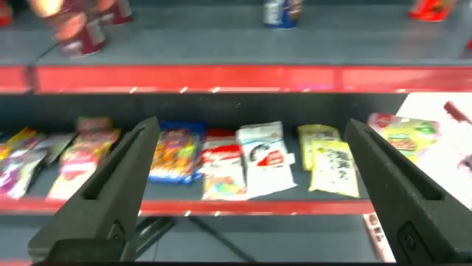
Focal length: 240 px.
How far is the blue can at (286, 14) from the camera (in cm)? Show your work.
Physical span ≈ 6.9 cm
Edge pixels: (264, 14), (299, 14)
Apparent span = 299 - 264 = 35 px
Depth = focal length × physical span / apparent span = 240 × 6.9 / 35 = 47.3 cm
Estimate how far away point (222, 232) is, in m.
1.009
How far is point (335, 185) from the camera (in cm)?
68.2
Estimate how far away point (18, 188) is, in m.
0.697
